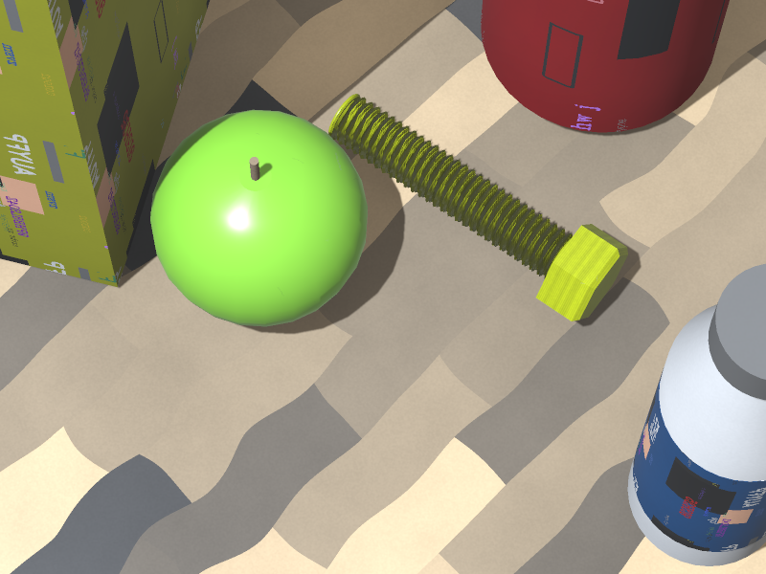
<question>For the log: distance between the point at (253,408) and the bolt seen at (486,209)?</question>
<answer>I'd say 0.089 metres.</answer>
<question>Find the distance between the bolt seen at (486,209) and the camera.</question>
<answer>It's 0.710 metres away.</answer>
<question>What is the depth value of the point at (40,163)?</question>
<answer>0.646 metres, roughly.</answer>
<question>0.3 metres — is the point at (284,205) closer than that to the camera? Reply YES or NO.</question>
<answer>NO</answer>
